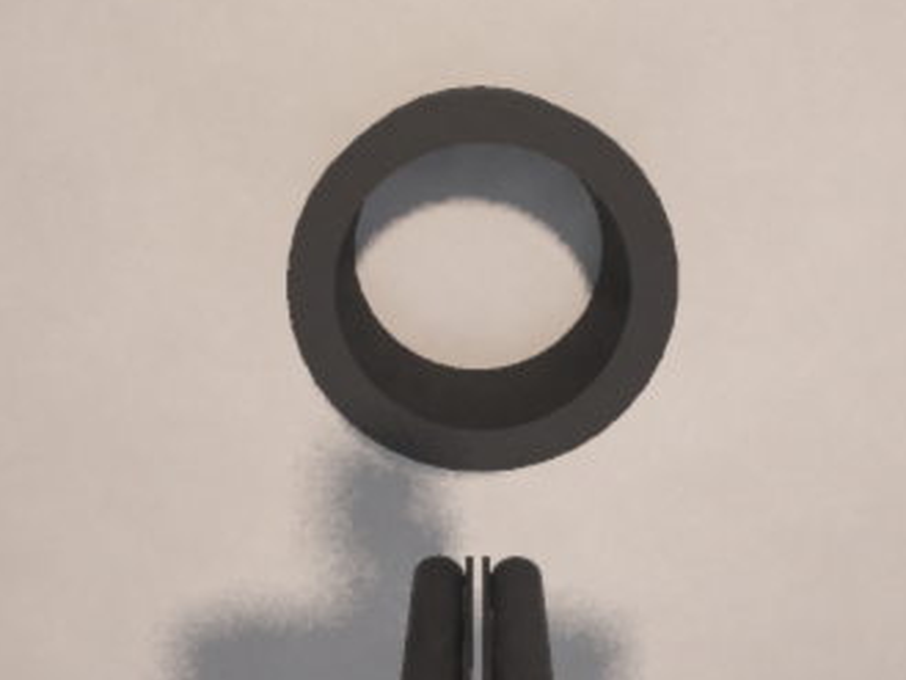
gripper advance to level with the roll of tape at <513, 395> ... 134mm
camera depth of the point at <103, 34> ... 255mm
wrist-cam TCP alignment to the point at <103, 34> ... left by 109mm / up by 71mm
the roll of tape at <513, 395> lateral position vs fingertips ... right by 10mm
